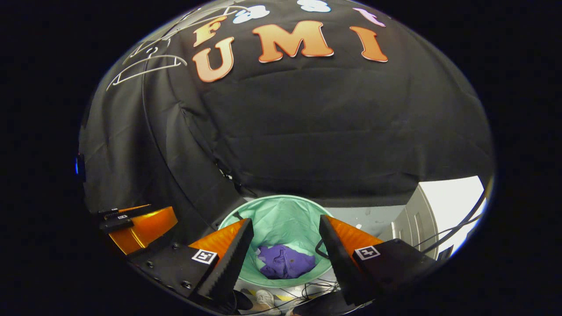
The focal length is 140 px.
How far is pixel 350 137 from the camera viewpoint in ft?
2.33

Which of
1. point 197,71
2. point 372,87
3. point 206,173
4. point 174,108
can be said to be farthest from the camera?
point 206,173

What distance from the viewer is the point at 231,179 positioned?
1.16 metres

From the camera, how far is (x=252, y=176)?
1044 millimetres

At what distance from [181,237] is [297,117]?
1347mm

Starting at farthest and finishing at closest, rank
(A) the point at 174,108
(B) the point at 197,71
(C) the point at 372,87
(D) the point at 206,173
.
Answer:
1. (D) the point at 206,173
2. (A) the point at 174,108
3. (B) the point at 197,71
4. (C) the point at 372,87

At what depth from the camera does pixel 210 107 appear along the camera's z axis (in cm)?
76.0

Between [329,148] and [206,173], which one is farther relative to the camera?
[206,173]

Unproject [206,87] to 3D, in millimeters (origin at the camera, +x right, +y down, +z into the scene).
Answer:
(-464, -518, 666)

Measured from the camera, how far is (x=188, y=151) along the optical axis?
2.772ft

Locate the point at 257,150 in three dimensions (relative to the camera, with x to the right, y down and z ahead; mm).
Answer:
(-157, -80, 887)

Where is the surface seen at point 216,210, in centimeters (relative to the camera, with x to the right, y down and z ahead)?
(-55.4, 46.4, 103.7)

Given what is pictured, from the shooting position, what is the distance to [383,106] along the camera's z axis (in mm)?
545

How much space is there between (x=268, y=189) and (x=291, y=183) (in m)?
0.21

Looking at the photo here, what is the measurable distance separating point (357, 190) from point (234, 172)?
3.211 feet

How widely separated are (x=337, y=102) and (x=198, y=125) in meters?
0.93

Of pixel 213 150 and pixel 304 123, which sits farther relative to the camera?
pixel 213 150

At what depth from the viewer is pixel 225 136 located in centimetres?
87.7

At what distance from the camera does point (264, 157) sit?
2.993 ft

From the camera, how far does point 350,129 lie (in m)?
0.68

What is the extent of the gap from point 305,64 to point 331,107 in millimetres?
287

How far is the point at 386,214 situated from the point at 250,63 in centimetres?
147.0

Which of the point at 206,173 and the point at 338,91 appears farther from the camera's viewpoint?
the point at 206,173
